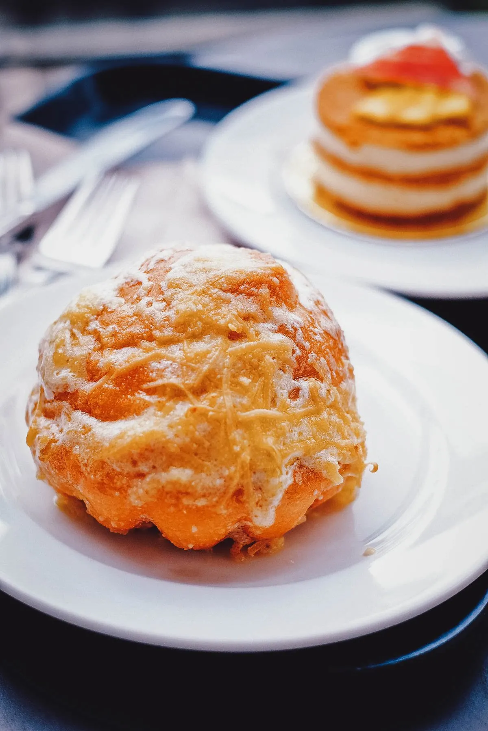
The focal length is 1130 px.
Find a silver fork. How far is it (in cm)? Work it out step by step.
Location: (83, 229)
Edge pixels: (32, 283), (133, 176)
Span in the image = √((133 − 32)² + (283 − 176)²) = 147 px
Actual span ≈ 6.0 cm
Depth = focal length × actual span ÷ span in the image = 1130 × 6.0 ÷ 147 = 46.1 cm
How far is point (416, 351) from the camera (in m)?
0.375
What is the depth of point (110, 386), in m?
0.312
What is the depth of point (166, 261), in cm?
33.5
